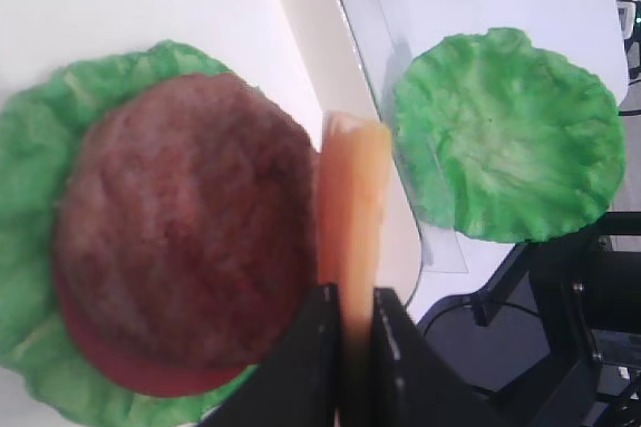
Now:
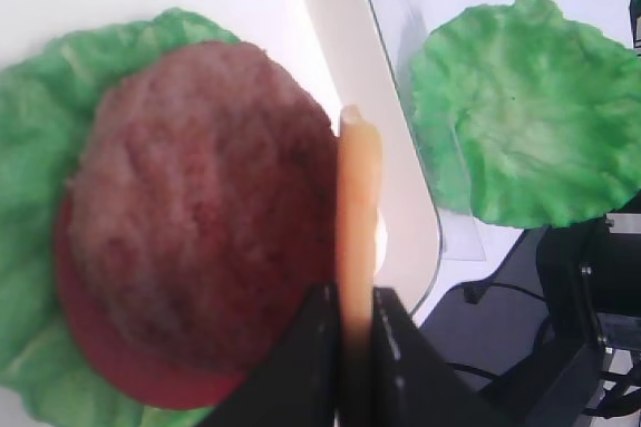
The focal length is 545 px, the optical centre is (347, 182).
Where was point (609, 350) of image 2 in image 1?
[604, 367]
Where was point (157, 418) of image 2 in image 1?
[146, 406]
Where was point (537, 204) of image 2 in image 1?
[518, 220]
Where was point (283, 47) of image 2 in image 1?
[271, 73]
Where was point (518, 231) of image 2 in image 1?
[503, 246]
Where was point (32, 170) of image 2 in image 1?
[38, 180]
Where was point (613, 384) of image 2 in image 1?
[610, 402]
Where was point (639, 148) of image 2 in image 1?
[607, 166]
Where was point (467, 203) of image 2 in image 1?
[451, 219]
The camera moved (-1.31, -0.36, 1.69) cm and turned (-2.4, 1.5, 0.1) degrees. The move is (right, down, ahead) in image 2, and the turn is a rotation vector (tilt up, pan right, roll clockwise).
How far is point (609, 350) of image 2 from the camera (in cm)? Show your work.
Same point in image 1: (604, 367)
Lens distortion: small
Without the rotation = (604, 367) rotated by (2.4, -1.5, -0.1) degrees = (584, 339)
Disparity in x = 584 - 609 = -25 px
Pixels from centre = 584 - 347 = 237 px
Depth = (focal length · move right - pixels from centre · move ahead) / disparity = (545 · (-1.31) - 237 · 1.69) / (-25) = (-713.95 - 400.53) / (-25) = -1114.48 / (-25) = 44.6 cm
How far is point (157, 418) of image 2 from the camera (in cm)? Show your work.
Same point in image 1: (146, 406)
Lens distortion: small
Without the rotation = (146, 406) rotated by (2.4, -1.5, -0.1) degrees = (133, 382)
Disparity in y = 382 - 418 = -36 px
Pixels from centre = 382 - 182 = 200 px
Depth = (focal length · move down - pixels from centre · move ahead) / disparity = (545 · (-0.36) - 200 · 1.69) / (-36) = (-196.2 - 338) / (-36) = -534.2 / (-36) = 14.8 cm
